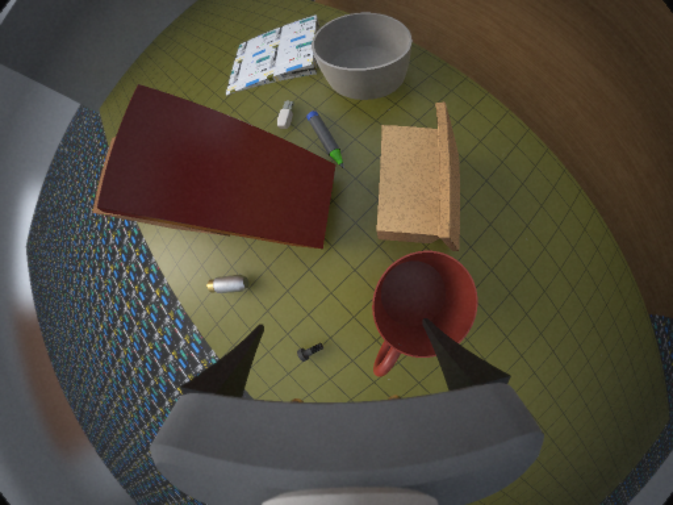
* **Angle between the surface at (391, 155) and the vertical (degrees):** 90°
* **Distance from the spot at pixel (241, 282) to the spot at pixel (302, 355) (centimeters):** 10.8 centimeters
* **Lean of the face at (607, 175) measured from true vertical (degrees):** 0°
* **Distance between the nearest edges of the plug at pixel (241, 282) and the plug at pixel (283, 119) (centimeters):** 18.9 centimeters
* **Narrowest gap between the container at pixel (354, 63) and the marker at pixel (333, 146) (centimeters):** 4.0 centimeters
